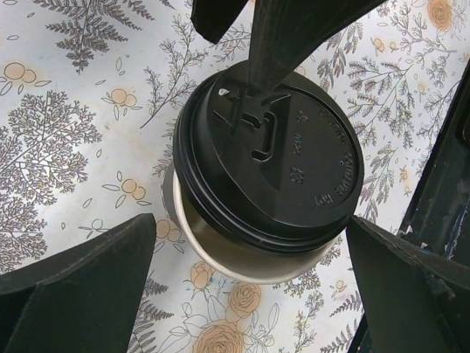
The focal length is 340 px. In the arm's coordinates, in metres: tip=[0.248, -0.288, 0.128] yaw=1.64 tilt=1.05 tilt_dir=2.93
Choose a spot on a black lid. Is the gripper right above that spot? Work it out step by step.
Black lid: pixel (270, 165)
Spot straight below the gripper: (251, 223)
Error right in the picture ≈ 0.000 m
Error up in the picture ≈ 0.023 m
Picture right, in the arm's axes = (cos(yaw), sin(yaw)) = (cos(1.64), sin(1.64)) = (-0.069, 0.998)
Picture up, in the arm's axes = (-sin(yaw), cos(yaw)) = (-0.998, -0.069)
Move = error right × picture right + error up × picture up = 0.000 × (-0.069, 0.998) + 0.023 × (-0.998, -0.069) = (-0.023, -0.002) m
Goal = tip + move = (0.248, -0.288) + (-0.023, -0.002) = (0.225, -0.290) m
Length of the move = √((-0.023)² + (-0.002)²) = 0.023 m
Lined up (within 0.02 m)? 0.023 ≥ 0.02, so no
